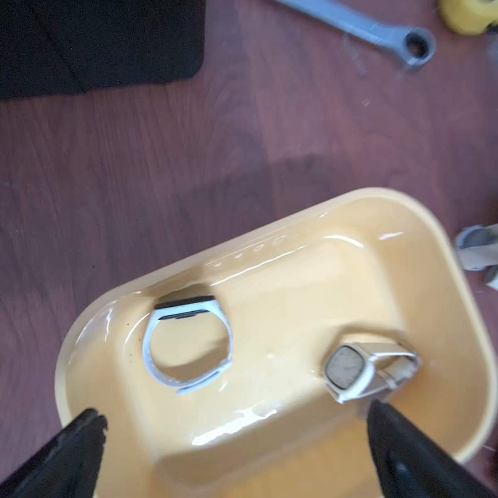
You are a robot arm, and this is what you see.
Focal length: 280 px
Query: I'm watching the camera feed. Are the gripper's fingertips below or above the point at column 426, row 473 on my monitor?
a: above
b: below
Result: a
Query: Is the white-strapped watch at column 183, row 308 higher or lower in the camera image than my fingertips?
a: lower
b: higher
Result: b
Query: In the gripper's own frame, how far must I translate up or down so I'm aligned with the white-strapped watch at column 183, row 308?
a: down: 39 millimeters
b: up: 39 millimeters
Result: a
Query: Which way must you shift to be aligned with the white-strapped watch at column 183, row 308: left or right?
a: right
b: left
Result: b
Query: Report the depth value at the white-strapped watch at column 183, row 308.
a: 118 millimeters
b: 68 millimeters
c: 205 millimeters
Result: c
